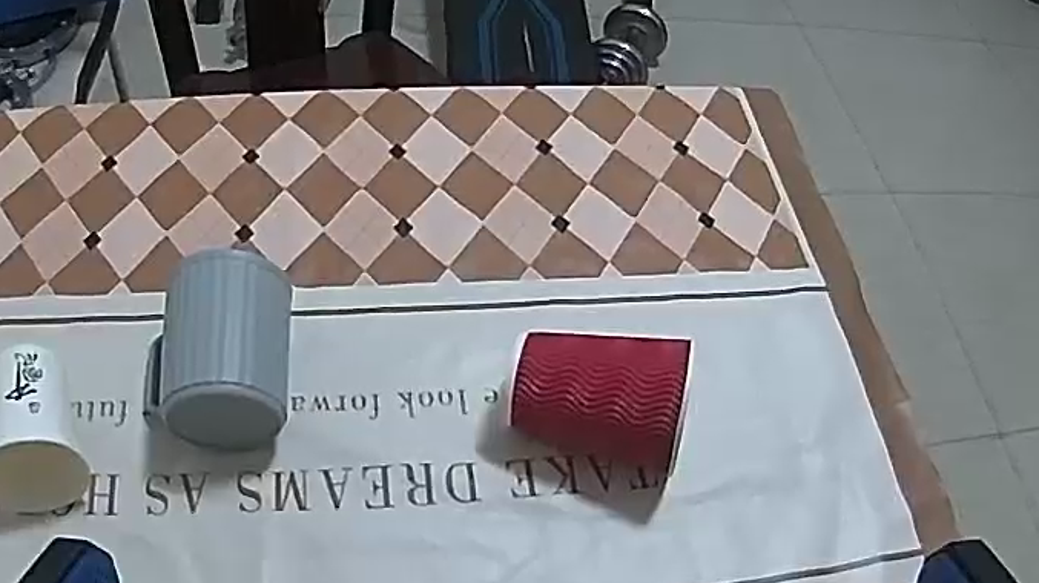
To crop the red paper cup located at <588, 395> out of this picture while leaving the white paper cup located at <26, 470> in, which edge, left or right, should the crop come from?
Right.
Pulling the white paper cup located at <26, 470> to centre it in the picture: is the trailing edge its left or right side?
Left.
Suppose the grey ribbed mug leans over sideways onto the red paper cup located at <588, 395>. Which side of the grey ribbed mug should be propped, right or left, camera's view?
Right.
If the grey ribbed mug were pushed sideways toward the image's middle, would it go right or left?
Right.
